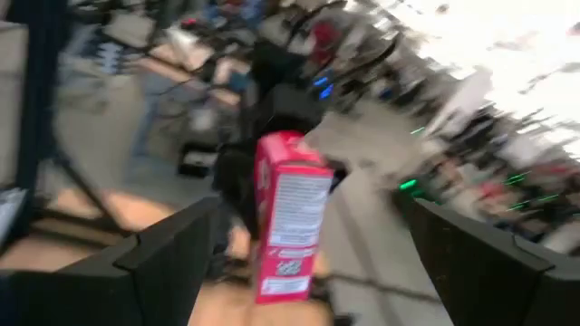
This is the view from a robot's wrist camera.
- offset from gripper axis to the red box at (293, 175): left 0.3 in, down 0.9 in
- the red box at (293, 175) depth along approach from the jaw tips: 3.4 in
